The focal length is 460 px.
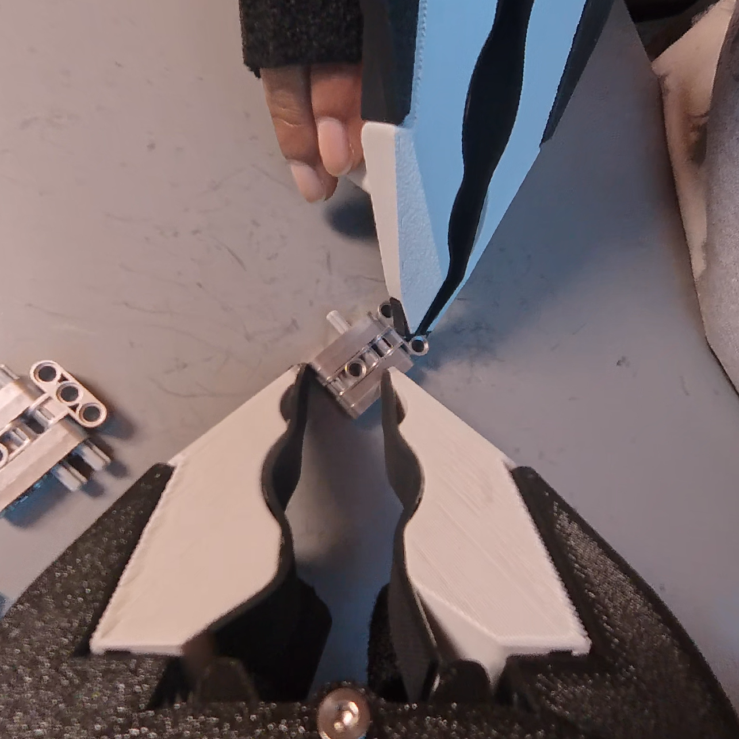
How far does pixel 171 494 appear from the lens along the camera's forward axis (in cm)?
8.4

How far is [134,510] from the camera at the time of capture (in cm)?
8.0

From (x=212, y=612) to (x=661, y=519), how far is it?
187mm

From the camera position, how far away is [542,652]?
2.35 inches

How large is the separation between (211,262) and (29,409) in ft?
0.231

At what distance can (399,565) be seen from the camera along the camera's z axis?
7.4cm

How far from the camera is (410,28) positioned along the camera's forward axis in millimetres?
107

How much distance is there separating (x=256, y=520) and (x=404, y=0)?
0.106 meters

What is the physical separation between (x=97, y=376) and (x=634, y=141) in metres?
0.256

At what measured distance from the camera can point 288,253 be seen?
168 mm

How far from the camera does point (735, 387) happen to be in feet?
0.706

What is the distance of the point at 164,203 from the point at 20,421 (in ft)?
0.270

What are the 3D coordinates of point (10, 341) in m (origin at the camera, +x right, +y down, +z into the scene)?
(-0.104, -0.007, 0.131)

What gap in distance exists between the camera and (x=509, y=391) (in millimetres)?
180

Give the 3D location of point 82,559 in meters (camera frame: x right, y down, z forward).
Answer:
(-0.047, 0.031, 0.070)

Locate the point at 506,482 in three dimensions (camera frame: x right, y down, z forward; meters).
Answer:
(0.027, 0.023, 0.091)

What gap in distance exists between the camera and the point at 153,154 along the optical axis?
0.534ft
